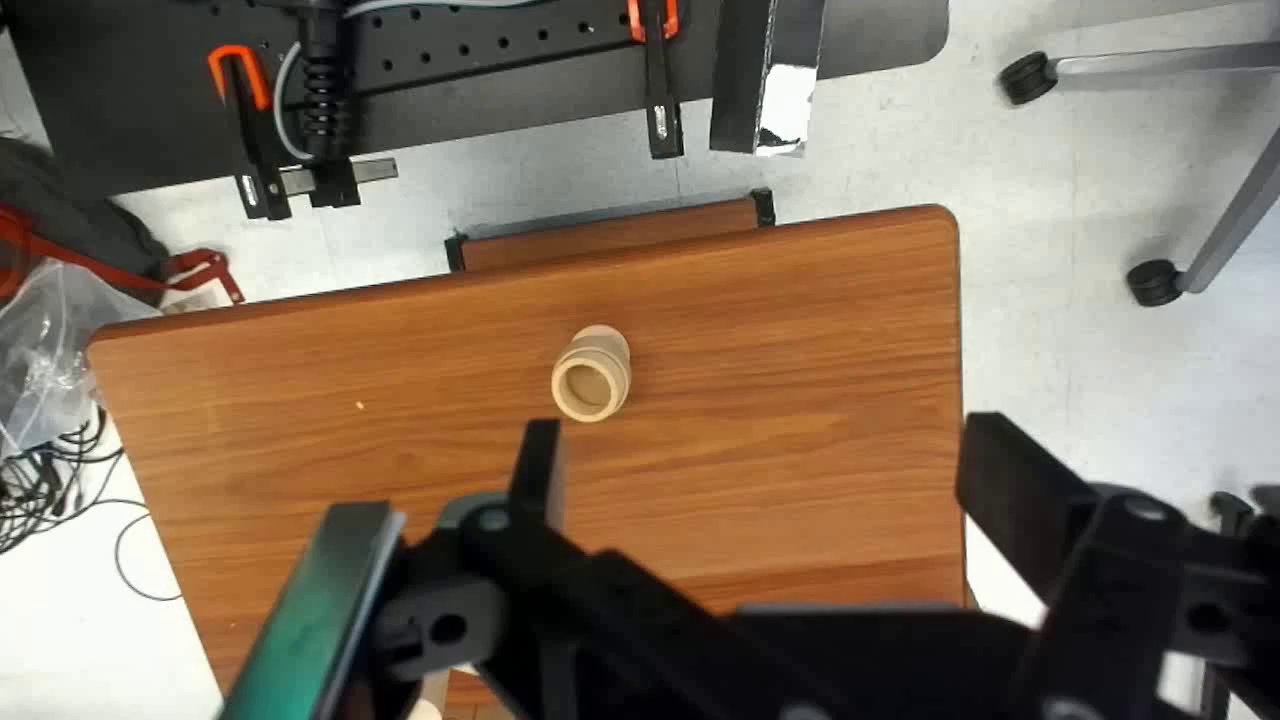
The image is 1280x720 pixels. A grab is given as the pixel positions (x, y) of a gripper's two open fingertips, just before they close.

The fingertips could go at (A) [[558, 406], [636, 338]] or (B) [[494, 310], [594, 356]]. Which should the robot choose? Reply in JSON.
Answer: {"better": "A", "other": "finger_hits_object"}

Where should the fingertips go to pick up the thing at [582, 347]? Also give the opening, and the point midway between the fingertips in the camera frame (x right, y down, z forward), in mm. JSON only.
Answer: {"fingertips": [[543, 351], [645, 391]], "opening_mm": 65, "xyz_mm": [-28, 5, 437]}

